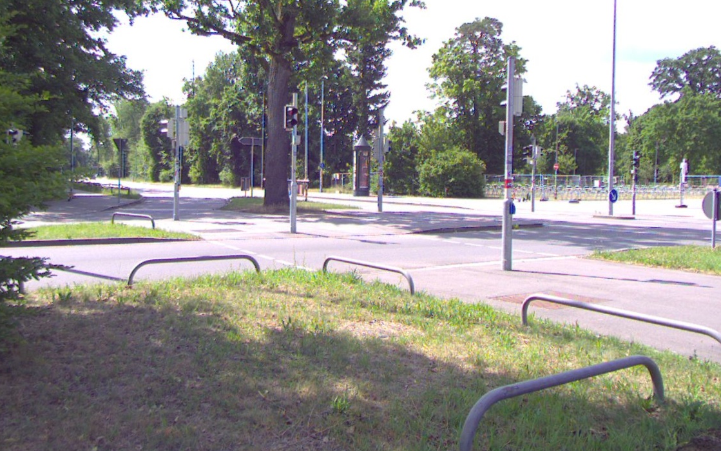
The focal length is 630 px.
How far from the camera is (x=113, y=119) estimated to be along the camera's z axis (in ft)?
110

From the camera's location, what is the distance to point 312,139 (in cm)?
7545

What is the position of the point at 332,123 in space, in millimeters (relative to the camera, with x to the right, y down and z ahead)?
(-3348, -11370, 73197)

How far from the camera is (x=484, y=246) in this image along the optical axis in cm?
1401

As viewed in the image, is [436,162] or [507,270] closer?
[507,270]

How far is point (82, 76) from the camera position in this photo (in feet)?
92.0

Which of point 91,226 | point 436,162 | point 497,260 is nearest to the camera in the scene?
point 497,260

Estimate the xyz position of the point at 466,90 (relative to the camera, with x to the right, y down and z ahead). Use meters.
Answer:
(13.09, -16.26, 80.73)

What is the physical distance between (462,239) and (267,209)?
9.81 m

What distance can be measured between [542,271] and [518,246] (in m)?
3.84

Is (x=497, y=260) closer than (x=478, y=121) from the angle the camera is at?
Yes

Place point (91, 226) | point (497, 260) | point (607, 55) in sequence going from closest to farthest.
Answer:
point (497, 260), point (91, 226), point (607, 55)

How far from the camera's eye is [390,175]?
6092 centimetres

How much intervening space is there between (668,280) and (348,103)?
6675cm

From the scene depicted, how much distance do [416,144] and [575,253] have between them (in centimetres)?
4615

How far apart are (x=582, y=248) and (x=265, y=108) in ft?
46.5

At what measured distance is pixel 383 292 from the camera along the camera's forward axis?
7.67m

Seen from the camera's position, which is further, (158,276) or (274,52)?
(274,52)

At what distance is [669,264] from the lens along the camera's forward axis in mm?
11900

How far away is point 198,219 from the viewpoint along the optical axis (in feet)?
59.4

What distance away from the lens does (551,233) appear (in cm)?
1725

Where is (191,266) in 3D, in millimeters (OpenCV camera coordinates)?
(-2714, 638, 9975)

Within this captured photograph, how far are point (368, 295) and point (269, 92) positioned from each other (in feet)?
59.0
